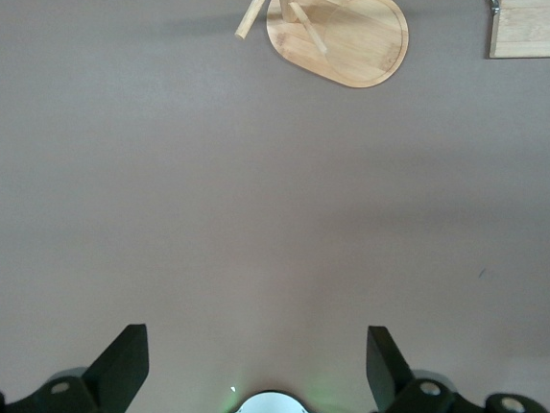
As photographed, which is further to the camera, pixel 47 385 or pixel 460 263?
pixel 460 263

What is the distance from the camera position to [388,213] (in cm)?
63.8

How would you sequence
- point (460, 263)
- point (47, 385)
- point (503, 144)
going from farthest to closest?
point (460, 263), point (503, 144), point (47, 385)

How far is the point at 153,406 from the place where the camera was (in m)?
0.768

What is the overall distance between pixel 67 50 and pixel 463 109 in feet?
2.113

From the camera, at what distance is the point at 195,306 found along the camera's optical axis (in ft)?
2.309

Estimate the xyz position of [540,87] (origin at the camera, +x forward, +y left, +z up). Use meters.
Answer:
(0.574, -0.418, 0.187)

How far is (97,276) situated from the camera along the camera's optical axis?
2.295 ft

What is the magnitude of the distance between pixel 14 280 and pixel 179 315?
321mm

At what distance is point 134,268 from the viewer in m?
0.691

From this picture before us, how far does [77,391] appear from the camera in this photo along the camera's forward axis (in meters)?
0.108

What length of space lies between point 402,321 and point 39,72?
76.4 cm

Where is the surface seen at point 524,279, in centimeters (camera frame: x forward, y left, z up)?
(65.4, -44.7, -13.2)

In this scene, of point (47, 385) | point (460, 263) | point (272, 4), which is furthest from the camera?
point (460, 263)

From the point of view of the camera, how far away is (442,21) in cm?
55.9

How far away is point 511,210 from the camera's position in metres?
0.625

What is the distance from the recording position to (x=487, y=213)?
2.061ft

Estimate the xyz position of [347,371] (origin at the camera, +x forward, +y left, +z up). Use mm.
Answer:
(721, -142, -321)

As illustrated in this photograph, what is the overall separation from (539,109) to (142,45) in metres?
0.642

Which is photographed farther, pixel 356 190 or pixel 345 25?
pixel 356 190

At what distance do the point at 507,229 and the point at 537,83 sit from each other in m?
0.241

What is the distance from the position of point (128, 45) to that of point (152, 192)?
0.241 meters

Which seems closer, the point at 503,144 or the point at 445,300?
the point at 503,144
